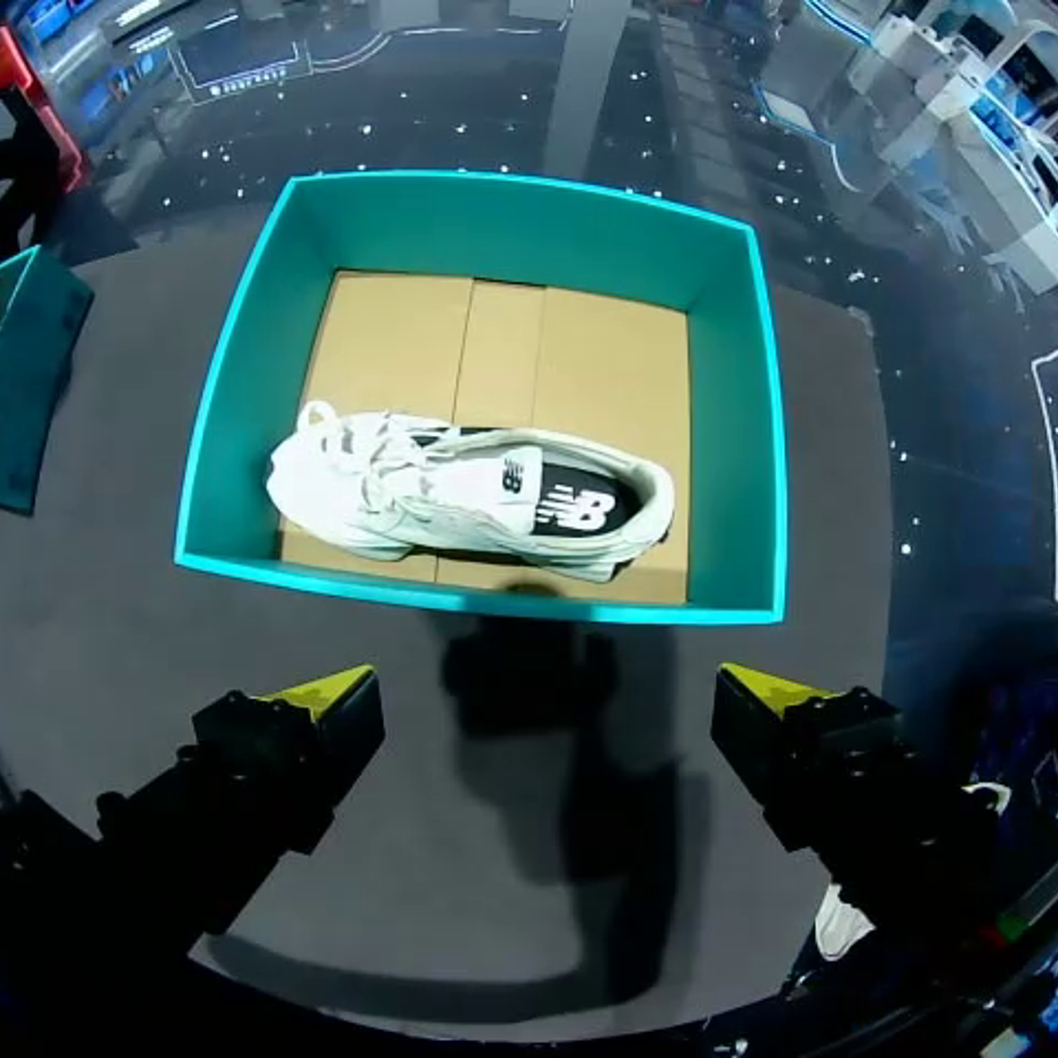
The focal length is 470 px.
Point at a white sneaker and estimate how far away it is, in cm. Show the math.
Pixel: (474, 497)
Endpoints: (462, 555), (478, 430)
Apparent size = sqrt((478 - 462)**2 + (555 - 430)**2) = 126 px
Actual size ~ 7.8 cm
Distance from the camera = focal length * actual size / apparent size = 470 * 7.8 / 126 = 29.1 cm
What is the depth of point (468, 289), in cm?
40.0
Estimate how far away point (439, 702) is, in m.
0.353
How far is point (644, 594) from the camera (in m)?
0.381
